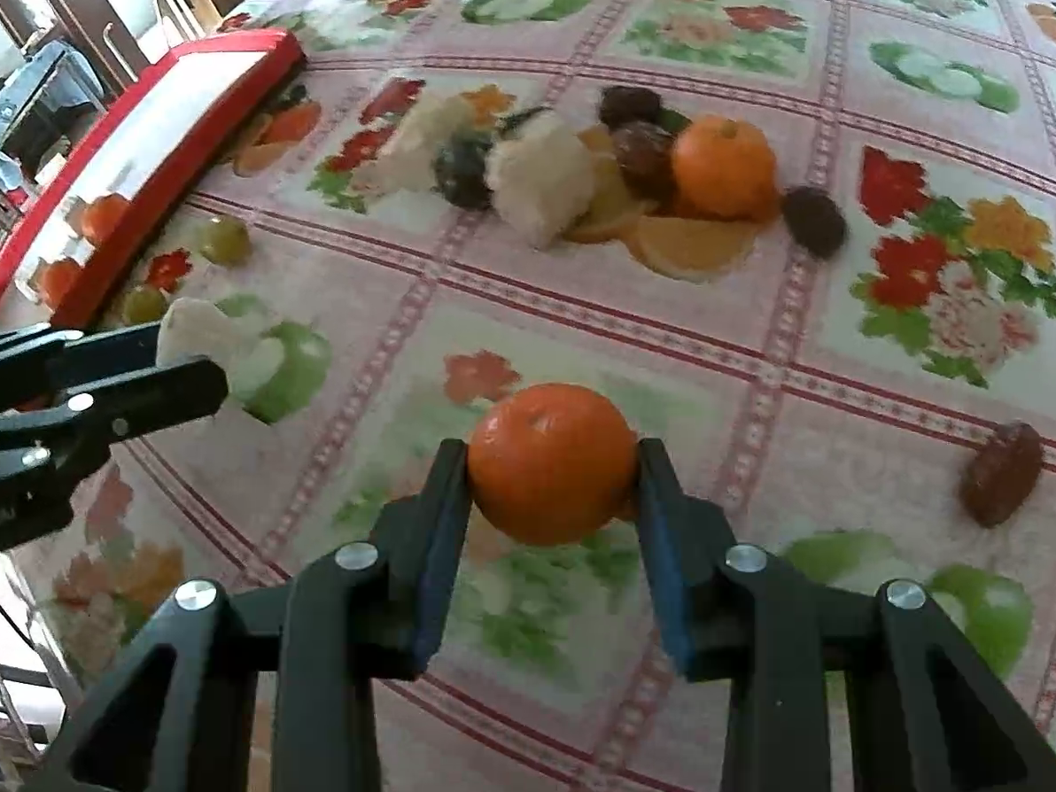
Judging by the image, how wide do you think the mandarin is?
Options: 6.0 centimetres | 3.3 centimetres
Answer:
3.3 centimetres
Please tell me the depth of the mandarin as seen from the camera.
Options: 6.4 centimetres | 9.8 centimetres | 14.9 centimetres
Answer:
9.8 centimetres
